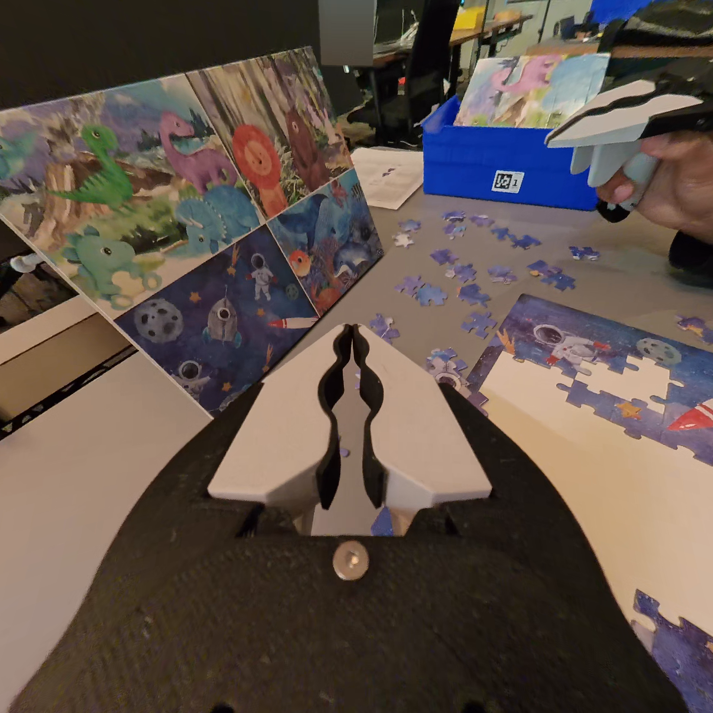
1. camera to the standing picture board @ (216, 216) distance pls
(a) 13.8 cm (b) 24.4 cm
b
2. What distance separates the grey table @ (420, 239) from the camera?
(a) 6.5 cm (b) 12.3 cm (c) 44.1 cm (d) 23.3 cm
c
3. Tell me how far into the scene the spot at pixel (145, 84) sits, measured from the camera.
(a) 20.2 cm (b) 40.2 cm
a
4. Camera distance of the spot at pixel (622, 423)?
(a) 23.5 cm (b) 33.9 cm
a
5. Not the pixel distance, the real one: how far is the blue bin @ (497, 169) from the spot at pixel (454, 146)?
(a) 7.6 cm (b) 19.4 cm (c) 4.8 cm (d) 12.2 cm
a
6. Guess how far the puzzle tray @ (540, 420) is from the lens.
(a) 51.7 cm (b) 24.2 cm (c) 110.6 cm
b
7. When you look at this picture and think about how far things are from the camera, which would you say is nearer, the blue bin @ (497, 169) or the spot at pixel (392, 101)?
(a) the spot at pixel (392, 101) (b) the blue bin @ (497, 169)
b
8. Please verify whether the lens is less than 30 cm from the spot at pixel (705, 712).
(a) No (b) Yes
b
